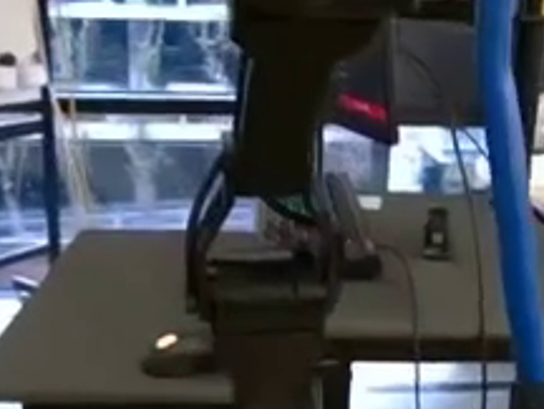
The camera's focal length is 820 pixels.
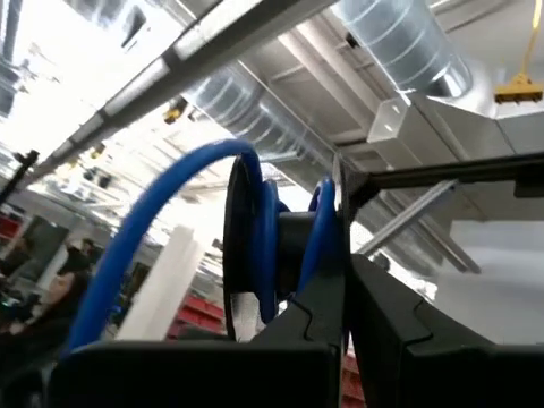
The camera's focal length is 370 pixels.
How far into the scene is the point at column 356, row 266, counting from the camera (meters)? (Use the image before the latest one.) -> 1.03 m
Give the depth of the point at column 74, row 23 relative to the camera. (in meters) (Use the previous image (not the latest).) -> 3.28 m
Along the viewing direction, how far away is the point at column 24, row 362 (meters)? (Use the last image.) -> 1.92 m
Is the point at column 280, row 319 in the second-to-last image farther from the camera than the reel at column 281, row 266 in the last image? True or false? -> true
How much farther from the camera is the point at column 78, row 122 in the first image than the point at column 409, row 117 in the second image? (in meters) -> 1.55 m
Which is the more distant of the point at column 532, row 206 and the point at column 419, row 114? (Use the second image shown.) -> the point at column 532, row 206
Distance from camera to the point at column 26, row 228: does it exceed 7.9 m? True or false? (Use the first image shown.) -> false
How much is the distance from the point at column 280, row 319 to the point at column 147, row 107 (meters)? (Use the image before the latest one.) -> 2.94 m
